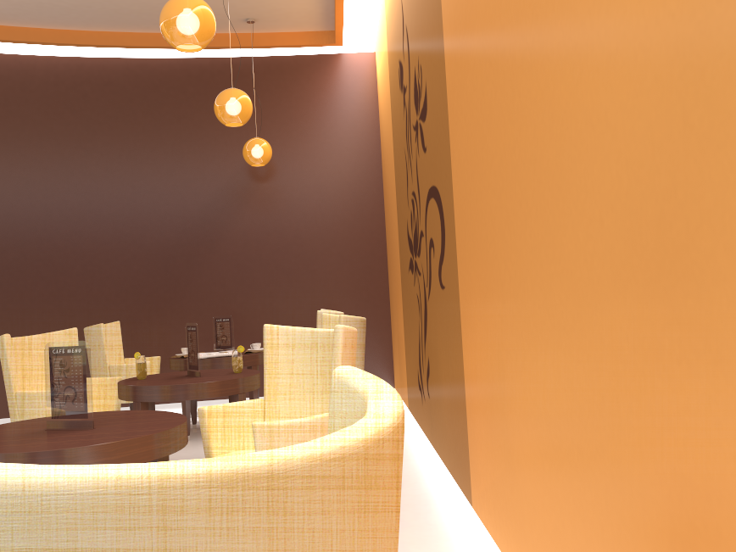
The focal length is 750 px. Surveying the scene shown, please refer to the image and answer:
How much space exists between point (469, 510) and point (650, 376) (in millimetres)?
2623

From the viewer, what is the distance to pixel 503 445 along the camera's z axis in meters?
2.80

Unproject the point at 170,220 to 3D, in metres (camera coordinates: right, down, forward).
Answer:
(-2.11, -0.60, 8.00)

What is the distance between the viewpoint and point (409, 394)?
6.52 m

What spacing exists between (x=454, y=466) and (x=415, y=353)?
5.68 ft

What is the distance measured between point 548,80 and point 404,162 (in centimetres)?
382

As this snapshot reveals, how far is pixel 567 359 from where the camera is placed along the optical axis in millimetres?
1953

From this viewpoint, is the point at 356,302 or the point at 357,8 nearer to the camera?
the point at 357,8

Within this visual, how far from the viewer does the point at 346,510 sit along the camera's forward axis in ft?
2.50

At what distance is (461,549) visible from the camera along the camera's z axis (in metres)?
3.29

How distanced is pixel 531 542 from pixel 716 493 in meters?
1.35

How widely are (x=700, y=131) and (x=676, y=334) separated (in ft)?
1.17

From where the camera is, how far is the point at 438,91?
387 centimetres

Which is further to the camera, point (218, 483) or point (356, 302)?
point (356, 302)

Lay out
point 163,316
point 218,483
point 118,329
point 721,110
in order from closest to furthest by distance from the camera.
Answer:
1. point 218,483
2. point 721,110
3. point 118,329
4. point 163,316

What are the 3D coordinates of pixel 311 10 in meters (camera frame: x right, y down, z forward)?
(-0.57, -2.66, 7.49)

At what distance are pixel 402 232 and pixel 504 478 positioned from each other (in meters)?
3.68

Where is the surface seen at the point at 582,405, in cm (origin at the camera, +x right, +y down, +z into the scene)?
(53, 32, 185)

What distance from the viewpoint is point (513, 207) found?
2433 millimetres

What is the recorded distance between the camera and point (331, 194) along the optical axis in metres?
8.20

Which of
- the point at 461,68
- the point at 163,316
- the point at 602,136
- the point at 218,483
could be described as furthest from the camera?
the point at 163,316

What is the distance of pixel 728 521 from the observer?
1.18 metres

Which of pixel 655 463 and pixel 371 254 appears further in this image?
pixel 371 254
